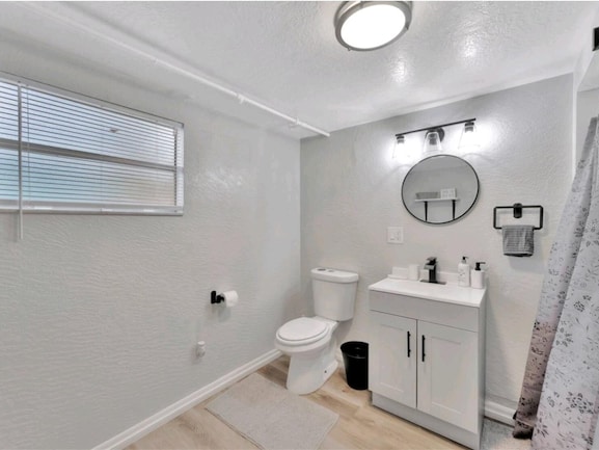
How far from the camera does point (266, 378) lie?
2261 mm

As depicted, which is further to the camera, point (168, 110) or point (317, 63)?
point (168, 110)

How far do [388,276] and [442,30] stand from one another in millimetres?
1635

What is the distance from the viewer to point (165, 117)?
178 centimetres

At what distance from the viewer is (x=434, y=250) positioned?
210 centimetres

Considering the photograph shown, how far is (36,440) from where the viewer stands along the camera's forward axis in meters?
1.27

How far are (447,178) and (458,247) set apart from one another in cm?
51

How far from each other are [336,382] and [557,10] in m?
2.52

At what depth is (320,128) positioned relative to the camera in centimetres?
256

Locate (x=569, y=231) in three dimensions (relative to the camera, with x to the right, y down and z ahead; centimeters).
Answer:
(126, 3, 133)

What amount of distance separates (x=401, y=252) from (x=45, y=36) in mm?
2491

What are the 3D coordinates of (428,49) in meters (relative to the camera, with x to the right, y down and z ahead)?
(0.65, -0.89, 1.41)

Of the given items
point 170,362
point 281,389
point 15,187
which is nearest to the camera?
point 15,187

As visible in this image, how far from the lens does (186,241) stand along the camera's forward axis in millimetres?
1891

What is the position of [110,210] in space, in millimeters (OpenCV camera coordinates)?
(-1077, -83, 1522)

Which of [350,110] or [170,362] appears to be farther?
[350,110]

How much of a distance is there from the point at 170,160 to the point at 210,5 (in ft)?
3.28

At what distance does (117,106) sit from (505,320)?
9.00ft

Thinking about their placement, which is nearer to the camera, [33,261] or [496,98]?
[33,261]

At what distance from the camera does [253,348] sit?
2380 millimetres

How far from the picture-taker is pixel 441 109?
6.76 feet

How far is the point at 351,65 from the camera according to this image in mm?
1541

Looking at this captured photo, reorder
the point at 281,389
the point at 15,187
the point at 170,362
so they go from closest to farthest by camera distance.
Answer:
1. the point at 15,187
2. the point at 170,362
3. the point at 281,389
